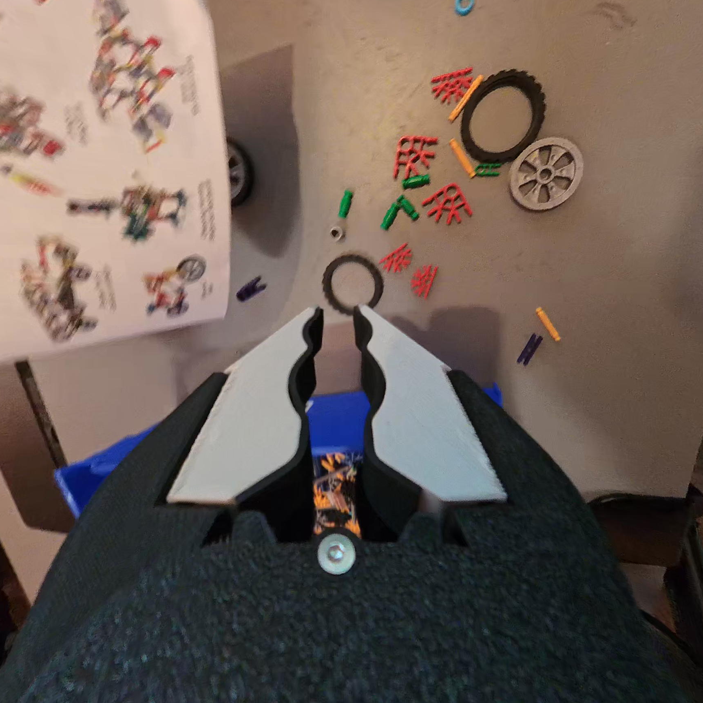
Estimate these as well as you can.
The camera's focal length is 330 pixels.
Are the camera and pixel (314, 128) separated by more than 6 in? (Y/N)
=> Y.
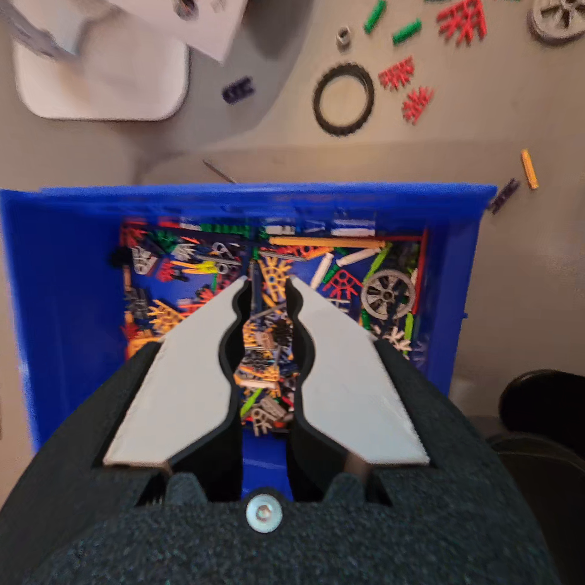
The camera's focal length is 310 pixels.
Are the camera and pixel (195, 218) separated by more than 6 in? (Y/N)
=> Y.
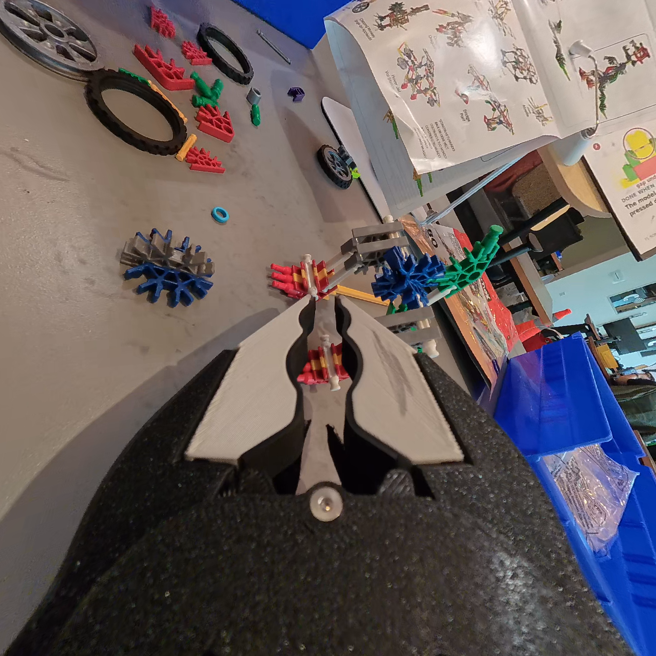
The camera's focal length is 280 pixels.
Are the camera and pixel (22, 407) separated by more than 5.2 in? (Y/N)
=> N.
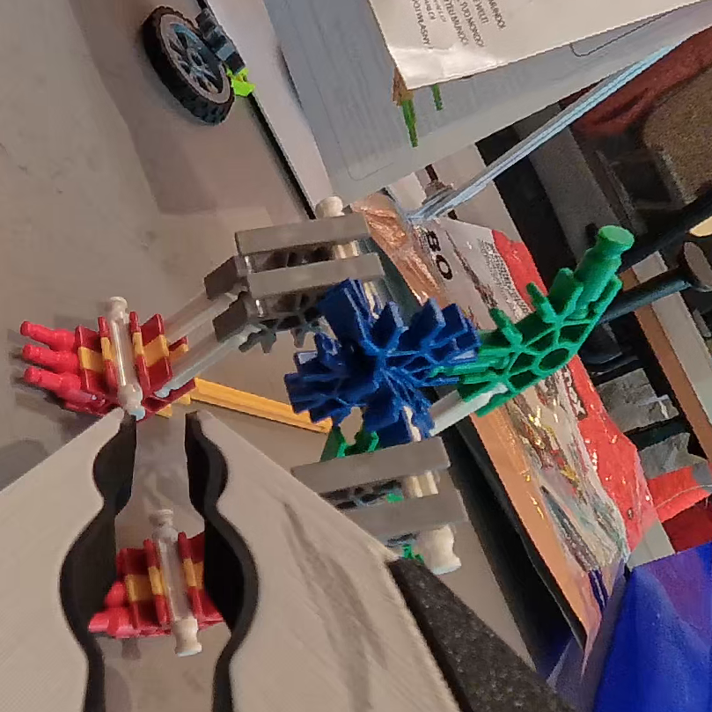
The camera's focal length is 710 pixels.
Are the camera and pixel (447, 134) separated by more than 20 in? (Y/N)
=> N.
